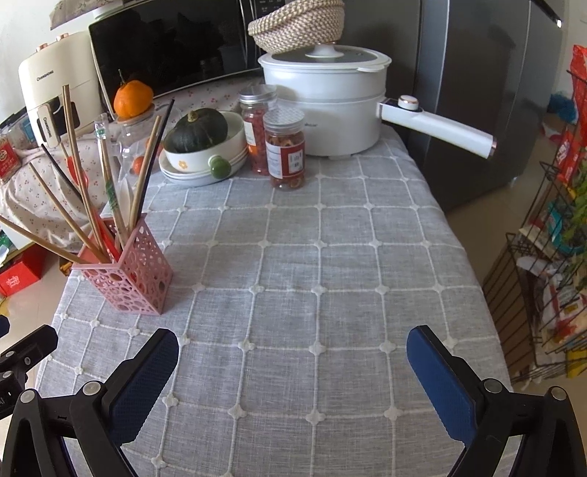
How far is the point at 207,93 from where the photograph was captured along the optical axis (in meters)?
0.58

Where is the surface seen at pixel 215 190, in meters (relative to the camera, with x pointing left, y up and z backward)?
(0.131, 0.092, -0.424)

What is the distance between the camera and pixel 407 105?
0.38m

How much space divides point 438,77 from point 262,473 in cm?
67.6

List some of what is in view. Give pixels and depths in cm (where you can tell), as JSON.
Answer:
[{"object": "green squash", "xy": [206, 146], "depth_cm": 39.6}, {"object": "white pot", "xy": [330, 109], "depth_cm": 38.4}, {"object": "holder", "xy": [128, 282], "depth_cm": 23.3}, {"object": "wire rack", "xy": [550, 257]}]

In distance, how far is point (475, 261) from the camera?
2.239ft

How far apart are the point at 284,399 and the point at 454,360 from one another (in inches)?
7.42

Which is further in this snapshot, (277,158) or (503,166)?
(503,166)

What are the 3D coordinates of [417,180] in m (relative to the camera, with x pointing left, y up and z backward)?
(-0.217, 0.116, -0.422)

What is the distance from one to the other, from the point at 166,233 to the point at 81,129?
1.511 feet

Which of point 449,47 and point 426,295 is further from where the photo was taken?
point 449,47

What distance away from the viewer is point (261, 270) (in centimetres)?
32.3

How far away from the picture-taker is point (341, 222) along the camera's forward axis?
0.37 metres

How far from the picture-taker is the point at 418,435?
0.18m

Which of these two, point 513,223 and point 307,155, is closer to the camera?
point 307,155

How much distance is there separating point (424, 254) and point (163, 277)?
334 mm

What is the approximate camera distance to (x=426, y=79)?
0.43 meters

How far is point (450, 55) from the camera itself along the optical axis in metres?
0.36
